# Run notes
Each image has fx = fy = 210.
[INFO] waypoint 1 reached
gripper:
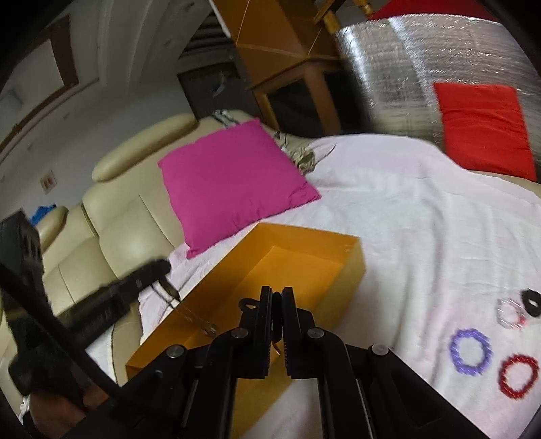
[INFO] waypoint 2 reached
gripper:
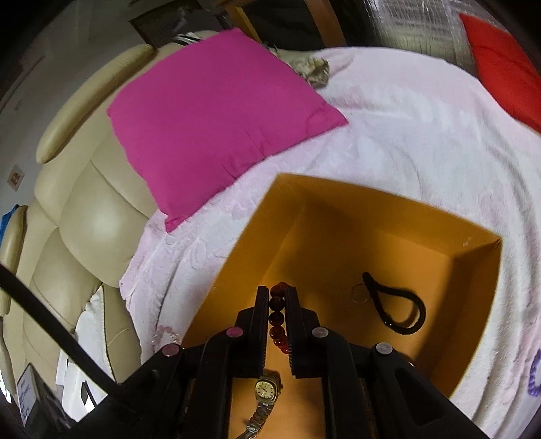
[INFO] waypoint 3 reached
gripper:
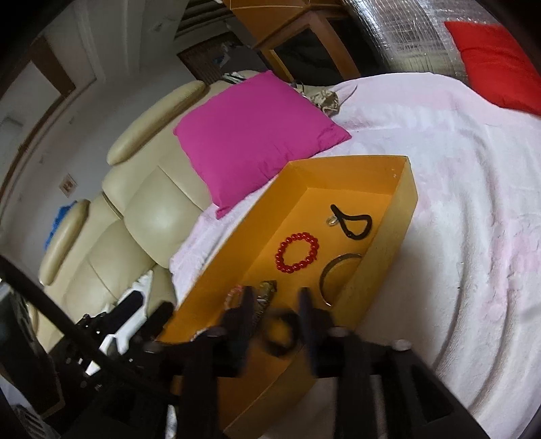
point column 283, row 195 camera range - 33.0cm
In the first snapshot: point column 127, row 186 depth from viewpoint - 63.1cm
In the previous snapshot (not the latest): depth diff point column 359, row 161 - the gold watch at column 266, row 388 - 9.8cm
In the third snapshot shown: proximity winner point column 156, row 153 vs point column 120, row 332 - Point column 120, row 332
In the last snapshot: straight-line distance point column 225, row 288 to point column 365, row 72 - 96.0cm
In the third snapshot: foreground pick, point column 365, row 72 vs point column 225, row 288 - Point column 225, row 288
